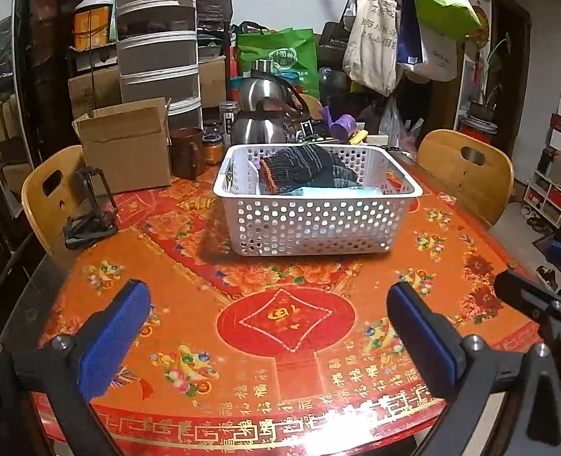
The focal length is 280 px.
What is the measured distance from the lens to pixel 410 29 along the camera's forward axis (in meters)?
0.732

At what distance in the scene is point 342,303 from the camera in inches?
14.82

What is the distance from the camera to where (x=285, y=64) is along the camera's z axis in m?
1.135

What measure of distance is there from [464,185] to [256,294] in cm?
85.6

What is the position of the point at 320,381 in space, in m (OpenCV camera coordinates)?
(0.047, 0.176, 0.283)

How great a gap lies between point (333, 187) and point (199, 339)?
0.319 metres

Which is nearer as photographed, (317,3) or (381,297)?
(381,297)

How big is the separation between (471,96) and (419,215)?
2177mm

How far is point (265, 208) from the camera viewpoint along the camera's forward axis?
37.3 centimetres

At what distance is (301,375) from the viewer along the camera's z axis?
0.289 m

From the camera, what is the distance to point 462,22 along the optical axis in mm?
613

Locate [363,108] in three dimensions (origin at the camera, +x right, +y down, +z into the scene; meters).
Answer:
(0.405, -0.560, 1.207)

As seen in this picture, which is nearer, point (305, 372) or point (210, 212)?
point (305, 372)

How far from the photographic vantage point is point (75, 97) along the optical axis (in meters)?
0.881

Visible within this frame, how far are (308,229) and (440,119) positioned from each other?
2.204 meters

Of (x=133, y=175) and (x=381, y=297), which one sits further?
(x=133, y=175)

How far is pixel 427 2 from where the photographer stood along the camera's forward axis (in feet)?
1.932

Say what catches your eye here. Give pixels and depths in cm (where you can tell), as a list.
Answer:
- light blue cloth (321, 192)
- red-and-orange table (230, 322): 34.8 cm
- white perforated basket (312, 225): 39.0 cm
- cardboard box (125, 145): 54.2 cm
- brown mug (187, 152): 63.8 cm
- steel kettle (262, 113): 62.0 cm
